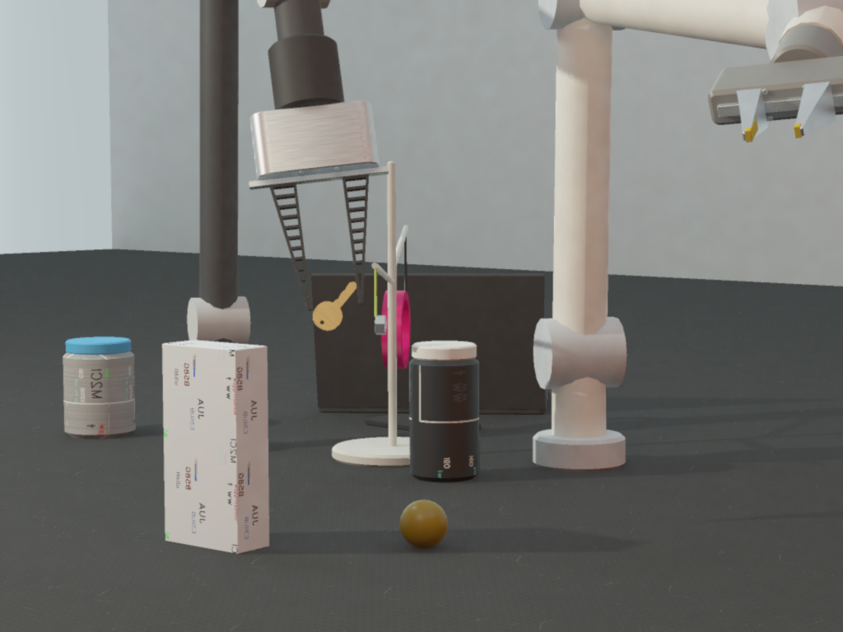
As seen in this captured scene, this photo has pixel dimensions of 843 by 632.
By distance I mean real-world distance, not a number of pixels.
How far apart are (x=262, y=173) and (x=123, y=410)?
66.1cm

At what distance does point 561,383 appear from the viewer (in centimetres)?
202.1

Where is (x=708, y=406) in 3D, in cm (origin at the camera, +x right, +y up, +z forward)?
(40.0, -12.7, 253.6)

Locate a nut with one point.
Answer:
[380, 325]

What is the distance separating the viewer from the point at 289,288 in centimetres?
492.6

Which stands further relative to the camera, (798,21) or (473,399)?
(473,399)

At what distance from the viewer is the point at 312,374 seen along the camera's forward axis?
2.933 m

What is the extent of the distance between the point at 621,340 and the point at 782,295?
106.37 inches

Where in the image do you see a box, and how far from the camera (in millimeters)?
(216, 445), 1602 millimeters

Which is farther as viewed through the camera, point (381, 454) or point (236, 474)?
point (381, 454)

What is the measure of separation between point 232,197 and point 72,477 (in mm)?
382

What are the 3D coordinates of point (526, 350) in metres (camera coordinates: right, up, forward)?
(0.140, -0.046, 2.432)

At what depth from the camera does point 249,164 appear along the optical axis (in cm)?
660.6

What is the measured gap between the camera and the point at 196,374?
1611 mm

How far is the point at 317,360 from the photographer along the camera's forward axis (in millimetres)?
2465

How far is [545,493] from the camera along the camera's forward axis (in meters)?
1.882

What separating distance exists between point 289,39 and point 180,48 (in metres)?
5.231

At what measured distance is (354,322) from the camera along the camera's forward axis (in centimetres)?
244.1

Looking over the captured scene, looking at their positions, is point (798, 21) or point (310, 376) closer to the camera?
point (798, 21)
